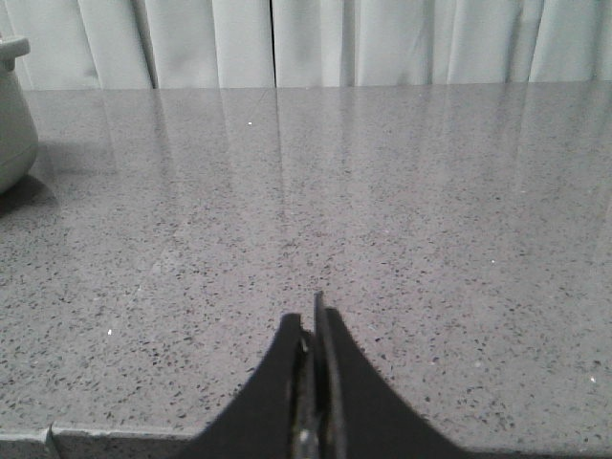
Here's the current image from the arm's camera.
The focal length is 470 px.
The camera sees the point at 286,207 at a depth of 36.5 centimeters.
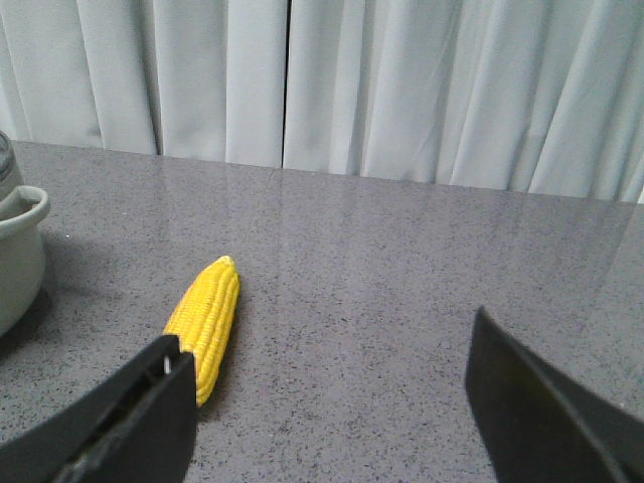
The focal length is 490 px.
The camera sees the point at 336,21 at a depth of 68.1 centimeters.
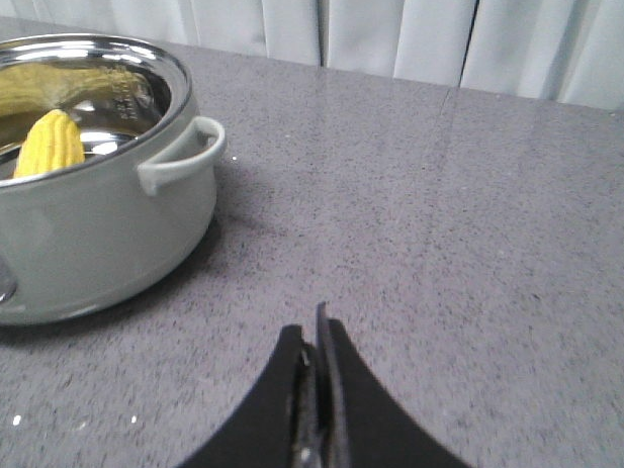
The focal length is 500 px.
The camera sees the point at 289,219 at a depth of 46.4 centimeters.
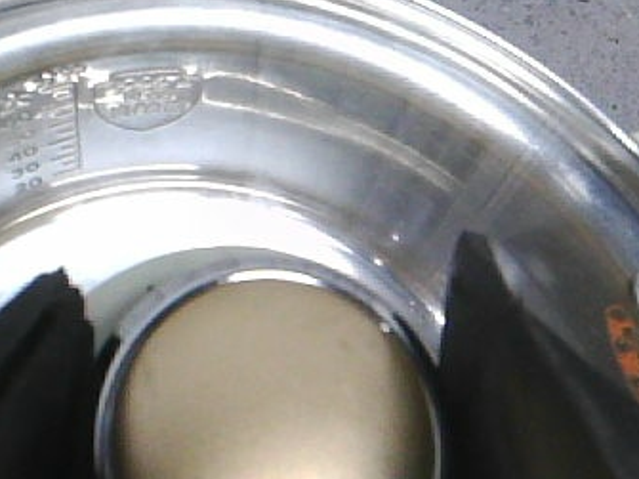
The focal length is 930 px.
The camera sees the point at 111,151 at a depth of 23.8 centimeters.
